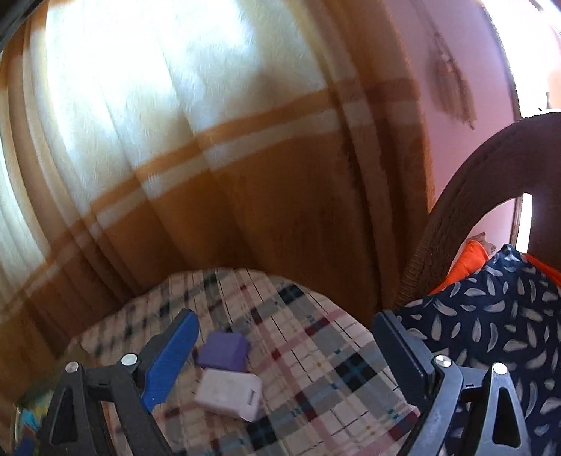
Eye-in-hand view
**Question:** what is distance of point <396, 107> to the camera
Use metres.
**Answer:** 0.253 m

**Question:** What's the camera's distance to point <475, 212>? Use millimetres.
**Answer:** 249 mm

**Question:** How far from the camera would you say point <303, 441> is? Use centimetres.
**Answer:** 9.8 cm

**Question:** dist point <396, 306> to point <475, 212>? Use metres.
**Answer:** 0.187 m

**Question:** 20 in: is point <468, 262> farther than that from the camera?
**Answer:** No

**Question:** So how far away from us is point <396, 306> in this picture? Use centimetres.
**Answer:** 26.1 cm

